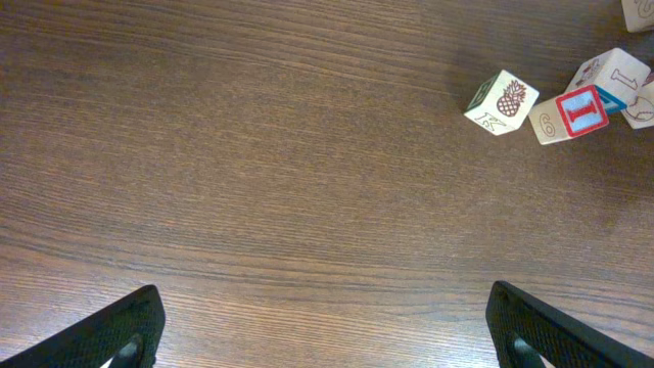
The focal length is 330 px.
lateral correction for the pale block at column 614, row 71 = right
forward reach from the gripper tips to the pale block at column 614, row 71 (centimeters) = 17
